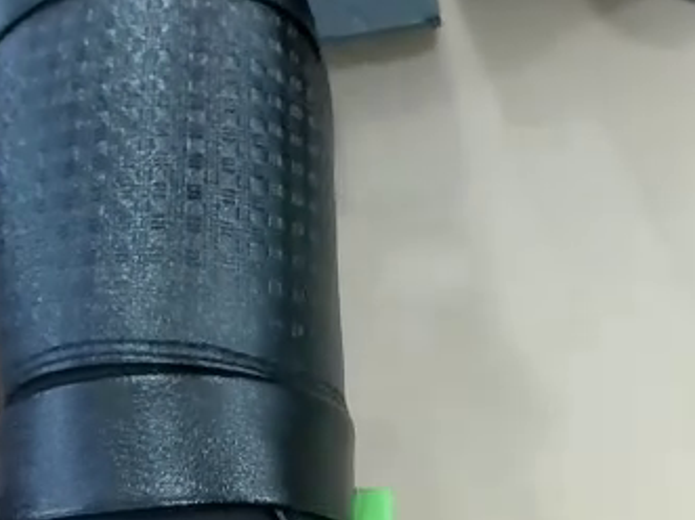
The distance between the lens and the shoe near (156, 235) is 0.116 m.
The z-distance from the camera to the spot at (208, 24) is 0.128 m.
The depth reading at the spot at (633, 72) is 0.336 m.
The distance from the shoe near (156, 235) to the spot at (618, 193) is 0.269 m.
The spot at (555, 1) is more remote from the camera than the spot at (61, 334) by 0.228 m.
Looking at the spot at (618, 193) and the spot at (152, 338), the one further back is the spot at (618, 193).
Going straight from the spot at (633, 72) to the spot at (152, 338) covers 0.296 m.
